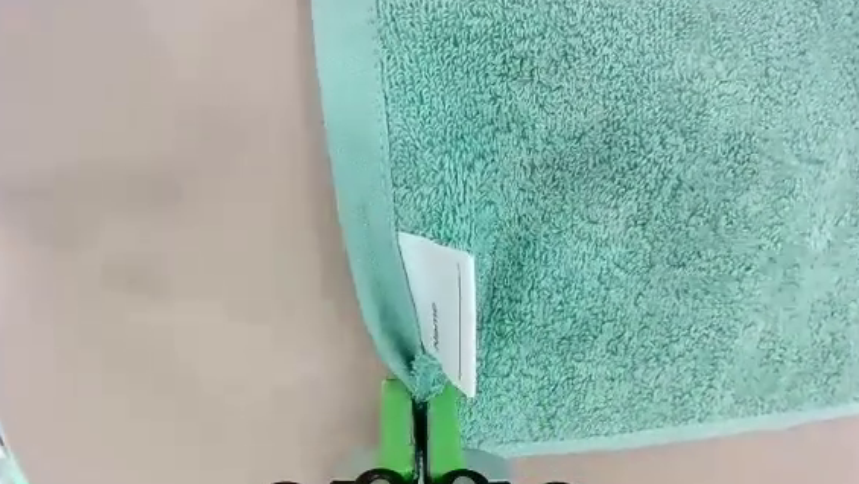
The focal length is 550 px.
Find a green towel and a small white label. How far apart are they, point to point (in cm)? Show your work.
Green towel: at (619, 92), depth ≈ 13.2 cm
Small white label: at (440, 273), depth ≈ 13.4 cm
Difference across the image ≈ 6.6 cm
Depth difference = 13.4 - 13.2 = 0.2 cm
Distance = √(difference across the image² + depth difference²) = √(6.6² + 0.2²) = 6.6 cm
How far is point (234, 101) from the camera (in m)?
0.143
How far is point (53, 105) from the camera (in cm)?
14.4
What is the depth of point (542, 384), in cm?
15.1
